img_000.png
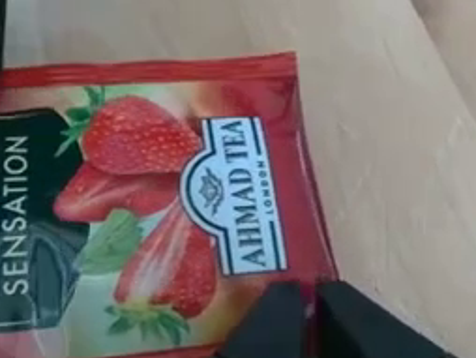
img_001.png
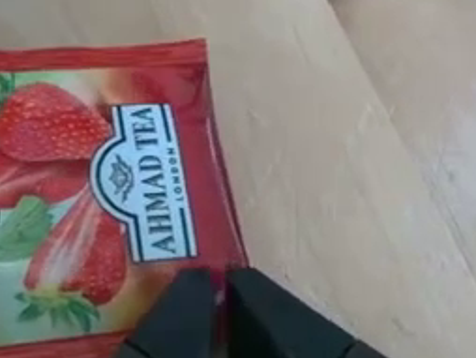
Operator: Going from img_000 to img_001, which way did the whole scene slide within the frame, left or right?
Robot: left
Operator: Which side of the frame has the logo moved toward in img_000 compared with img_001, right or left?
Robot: right
